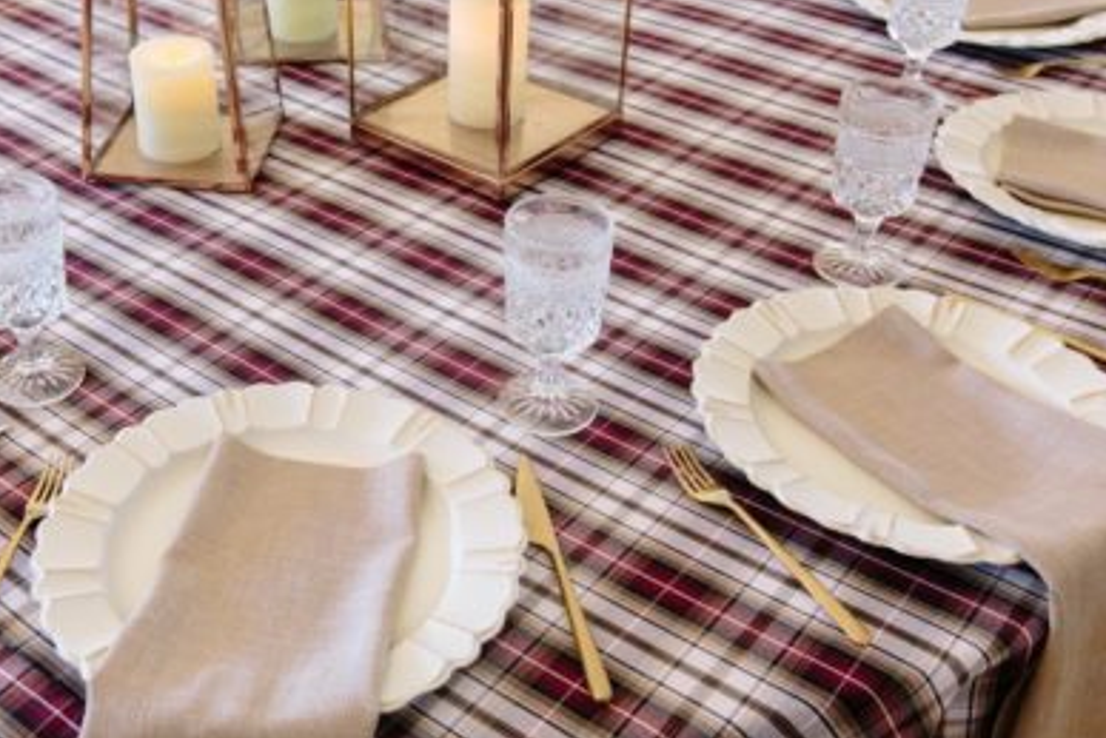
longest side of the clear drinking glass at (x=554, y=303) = 17 cm
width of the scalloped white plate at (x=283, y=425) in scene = 31 cm
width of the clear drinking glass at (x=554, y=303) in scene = 7 cm
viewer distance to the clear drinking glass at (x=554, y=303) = 124 cm
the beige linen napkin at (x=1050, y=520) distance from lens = 113 cm
